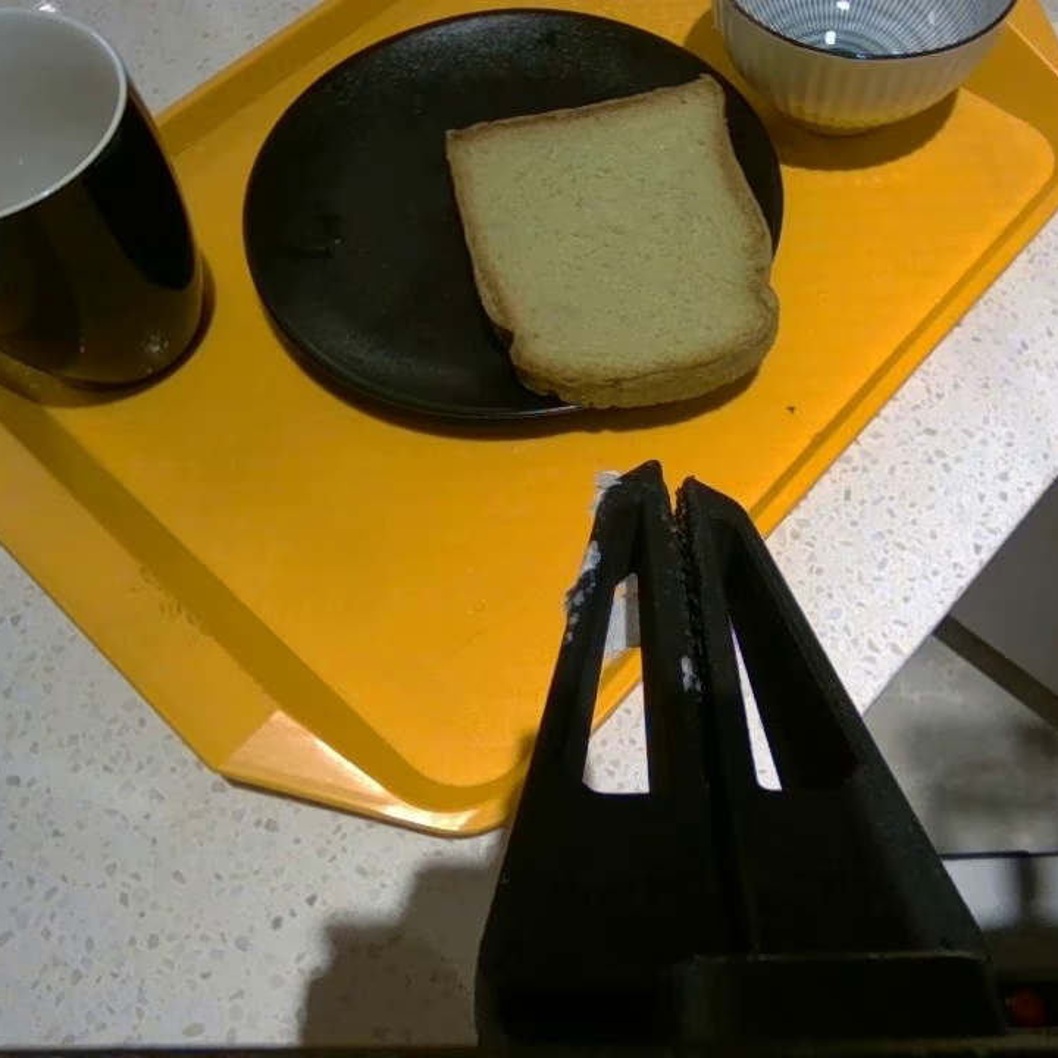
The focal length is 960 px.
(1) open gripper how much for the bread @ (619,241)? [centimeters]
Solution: 10.5 cm.
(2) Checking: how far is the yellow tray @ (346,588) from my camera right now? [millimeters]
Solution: 318 mm.
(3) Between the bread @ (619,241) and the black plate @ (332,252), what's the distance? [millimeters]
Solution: 110 mm.
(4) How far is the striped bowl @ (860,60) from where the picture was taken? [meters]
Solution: 0.338 m.
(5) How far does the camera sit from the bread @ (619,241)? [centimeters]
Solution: 34.7 cm.
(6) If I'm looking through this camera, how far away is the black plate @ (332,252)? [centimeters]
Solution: 36.5 cm.
